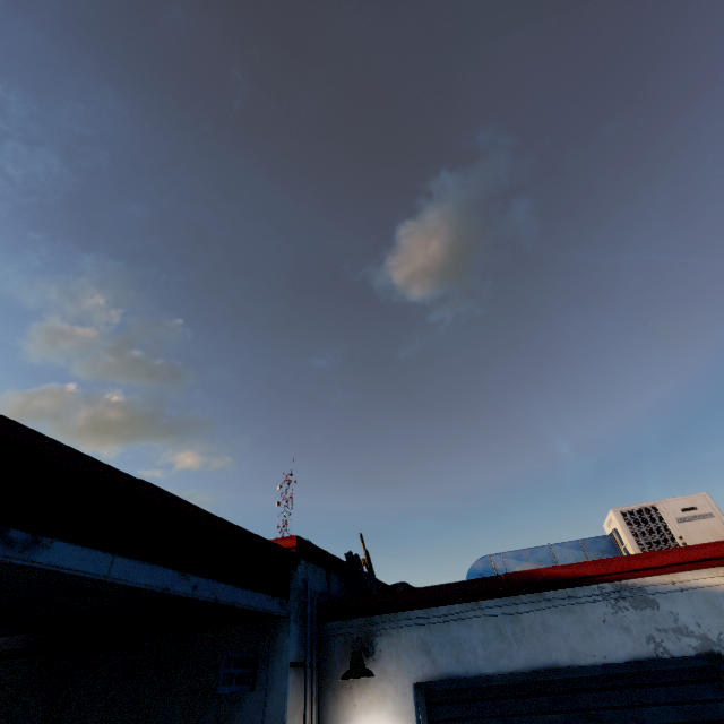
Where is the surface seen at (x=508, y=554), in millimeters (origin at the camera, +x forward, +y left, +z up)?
(6395, -2588, -3407)

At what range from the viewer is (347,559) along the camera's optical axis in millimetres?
7227

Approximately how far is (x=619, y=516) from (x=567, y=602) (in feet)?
6.51

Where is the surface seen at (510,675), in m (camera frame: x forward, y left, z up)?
(4.64, -1.91, -4.03)

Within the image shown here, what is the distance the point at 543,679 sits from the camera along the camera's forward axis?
4523 mm

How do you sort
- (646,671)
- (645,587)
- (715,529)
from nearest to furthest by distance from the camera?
1. (646,671)
2. (645,587)
3. (715,529)

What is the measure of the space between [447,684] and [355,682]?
1.26 m

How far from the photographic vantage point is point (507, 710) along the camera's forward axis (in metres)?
4.50

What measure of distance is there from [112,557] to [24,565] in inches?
25.4

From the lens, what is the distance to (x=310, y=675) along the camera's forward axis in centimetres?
508

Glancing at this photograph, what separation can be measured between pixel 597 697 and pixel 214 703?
4775 millimetres

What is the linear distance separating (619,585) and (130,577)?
18.6ft

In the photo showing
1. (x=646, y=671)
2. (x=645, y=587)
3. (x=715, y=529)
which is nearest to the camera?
(x=646, y=671)

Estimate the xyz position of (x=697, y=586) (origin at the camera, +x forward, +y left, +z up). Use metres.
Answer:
(4.45, -4.13, -2.76)

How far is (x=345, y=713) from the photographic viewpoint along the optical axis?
4902 mm

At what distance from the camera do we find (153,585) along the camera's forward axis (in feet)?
10.6

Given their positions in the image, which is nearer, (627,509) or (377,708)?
(377,708)

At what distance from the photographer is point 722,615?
425 cm

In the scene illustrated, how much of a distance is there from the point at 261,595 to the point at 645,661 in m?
4.70

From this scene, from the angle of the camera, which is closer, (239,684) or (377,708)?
(239,684)

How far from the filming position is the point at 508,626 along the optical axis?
4.86 metres

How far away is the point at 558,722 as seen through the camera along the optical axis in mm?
4301
